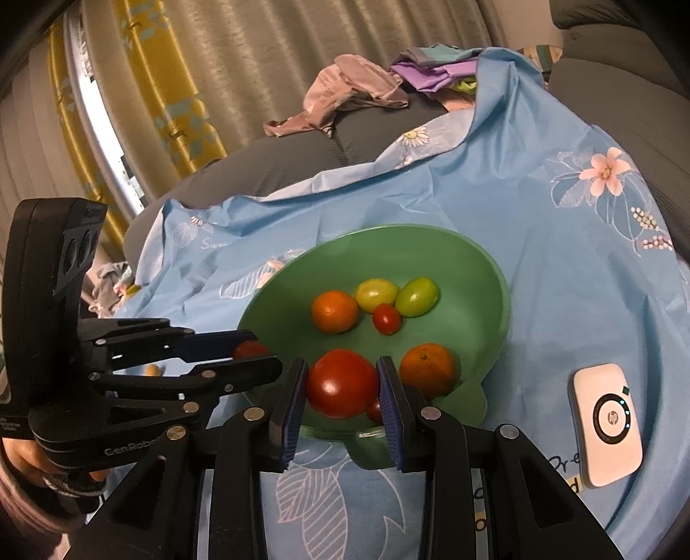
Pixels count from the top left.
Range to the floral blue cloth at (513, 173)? The depth is 0.408 meters.
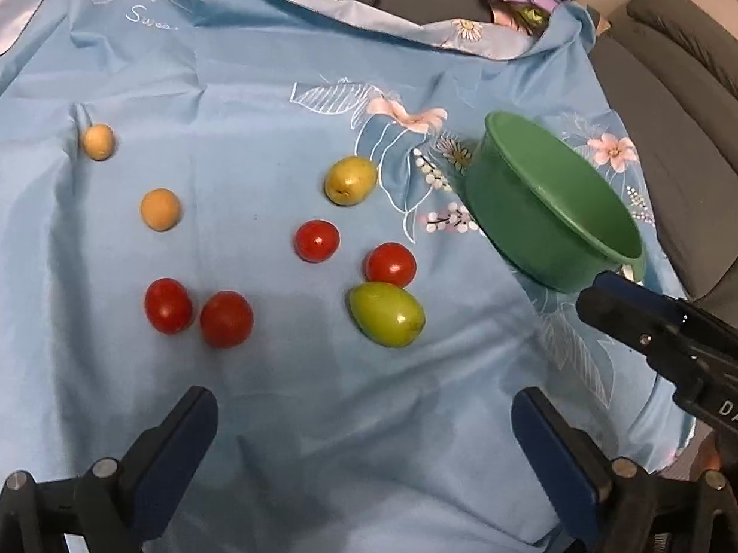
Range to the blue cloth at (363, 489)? The depth is 0.149 meters.
